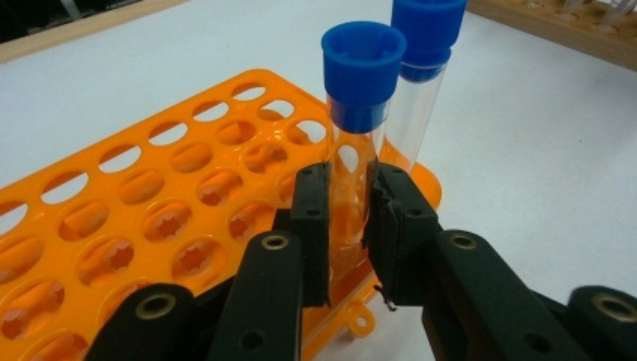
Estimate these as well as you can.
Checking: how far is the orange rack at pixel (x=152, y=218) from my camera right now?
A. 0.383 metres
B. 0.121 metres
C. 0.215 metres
B. 0.121 metres

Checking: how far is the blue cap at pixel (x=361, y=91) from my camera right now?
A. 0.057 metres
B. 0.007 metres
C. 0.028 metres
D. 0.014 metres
A. 0.057 metres

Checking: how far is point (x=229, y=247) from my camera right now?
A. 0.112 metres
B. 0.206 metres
A. 0.112 metres

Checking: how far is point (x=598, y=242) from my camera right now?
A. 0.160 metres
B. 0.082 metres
A. 0.160 metres

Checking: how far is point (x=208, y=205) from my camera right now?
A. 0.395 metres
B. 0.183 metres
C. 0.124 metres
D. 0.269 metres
C. 0.124 metres

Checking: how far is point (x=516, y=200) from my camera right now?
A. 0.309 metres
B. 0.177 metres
B. 0.177 metres

